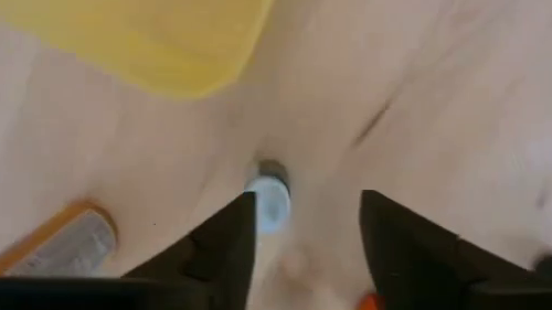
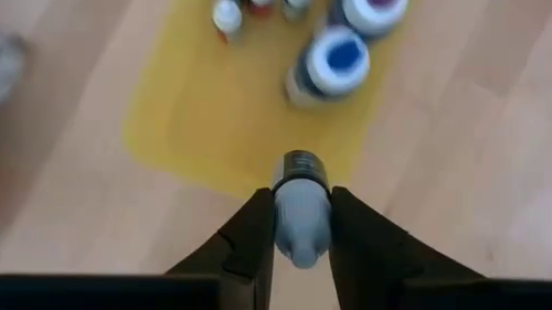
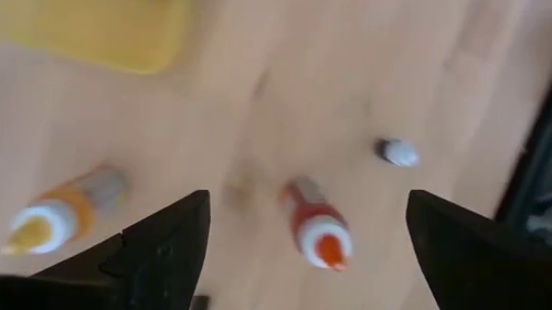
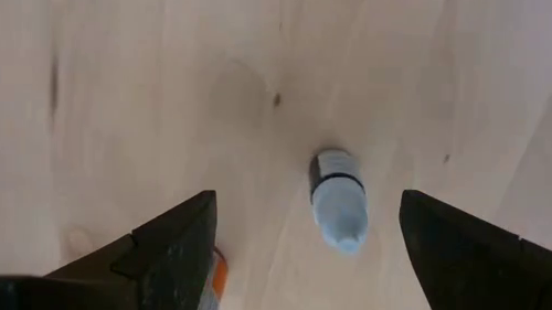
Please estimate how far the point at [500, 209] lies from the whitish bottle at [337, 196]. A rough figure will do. roughly 3 inches
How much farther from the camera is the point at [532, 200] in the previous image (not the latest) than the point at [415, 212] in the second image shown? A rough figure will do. 2 inches
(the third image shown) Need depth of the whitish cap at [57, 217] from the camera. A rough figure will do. roughly 8 inches
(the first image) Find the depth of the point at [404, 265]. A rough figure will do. roughly 3 inches
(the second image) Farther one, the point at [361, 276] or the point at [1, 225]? the point at [1, 225]
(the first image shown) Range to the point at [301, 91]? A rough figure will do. roughly 6 inches
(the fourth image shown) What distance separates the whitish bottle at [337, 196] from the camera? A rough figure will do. roughly 5 inches
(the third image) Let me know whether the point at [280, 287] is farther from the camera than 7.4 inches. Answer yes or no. yes
